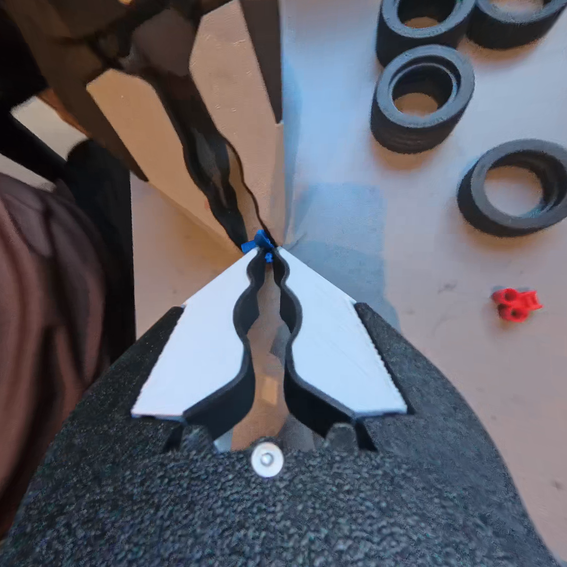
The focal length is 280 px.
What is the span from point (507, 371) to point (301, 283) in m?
0.108

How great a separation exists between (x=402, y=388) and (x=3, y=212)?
284 millimetres

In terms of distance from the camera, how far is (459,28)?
136 mm

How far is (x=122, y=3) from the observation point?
0.294ft

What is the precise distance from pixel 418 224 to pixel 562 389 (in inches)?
3.77

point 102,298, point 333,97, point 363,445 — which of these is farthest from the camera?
point 102,298

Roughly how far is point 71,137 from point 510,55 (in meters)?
1.369

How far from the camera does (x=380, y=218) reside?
0.507ft

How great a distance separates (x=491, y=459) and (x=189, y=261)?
16.4 cm

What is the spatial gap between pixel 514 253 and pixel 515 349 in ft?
0.148

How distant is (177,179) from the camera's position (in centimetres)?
12.7

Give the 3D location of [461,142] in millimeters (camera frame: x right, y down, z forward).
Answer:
(92, -73, 149)

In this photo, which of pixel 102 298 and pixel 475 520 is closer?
pixel 475 520

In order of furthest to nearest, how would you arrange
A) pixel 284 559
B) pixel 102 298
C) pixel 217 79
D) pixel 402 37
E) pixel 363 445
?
pixel 102 298 > pixel 402 37 > pixel 217 79 > pixel 363 445 > pixel 284 559

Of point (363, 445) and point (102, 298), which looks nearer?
point (363, 445)

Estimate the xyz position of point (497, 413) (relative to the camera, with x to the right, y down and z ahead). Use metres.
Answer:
(0.098, 0.060, 0.135)

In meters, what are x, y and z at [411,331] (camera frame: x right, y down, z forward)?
(0.064, 0.024, 0.146)

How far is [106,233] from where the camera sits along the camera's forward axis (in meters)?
0.296

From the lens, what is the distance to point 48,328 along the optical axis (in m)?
0.206

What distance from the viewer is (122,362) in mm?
73

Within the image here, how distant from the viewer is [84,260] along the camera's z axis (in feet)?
0.804

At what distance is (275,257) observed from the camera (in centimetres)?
12.9

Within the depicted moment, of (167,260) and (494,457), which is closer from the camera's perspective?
(494,457)
